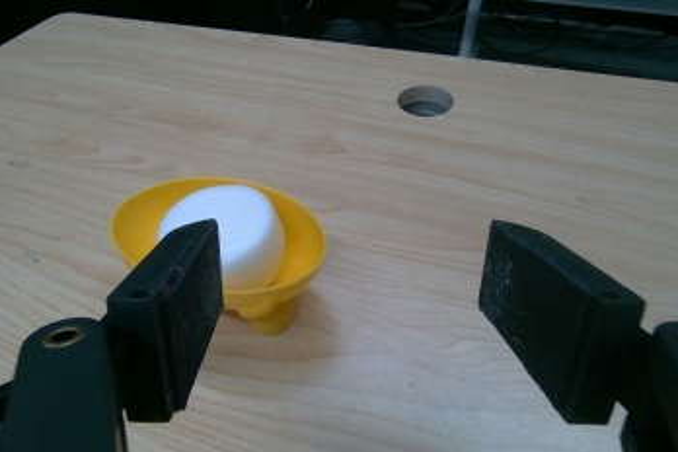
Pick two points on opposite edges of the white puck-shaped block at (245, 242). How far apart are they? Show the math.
Physical size ≈ 6.6 cm
Endpoints: (186, 197), (279, 268)
Size in the image = √((279 − 186)² + (268 − 197)²) = 117 px
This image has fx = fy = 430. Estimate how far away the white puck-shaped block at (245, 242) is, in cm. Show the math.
Distance from the camera = focal length × physical size / size in the image = 430 × 6.6 / 117 = 24.3 cm
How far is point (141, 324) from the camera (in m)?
0.068
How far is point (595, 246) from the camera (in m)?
0.268
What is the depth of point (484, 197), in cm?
30.3
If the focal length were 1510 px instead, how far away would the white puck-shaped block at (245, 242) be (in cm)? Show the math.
Distance from the camera = focal length × physical size / size in the image = 1510 × 6.6 / 117 = 85.2 cm
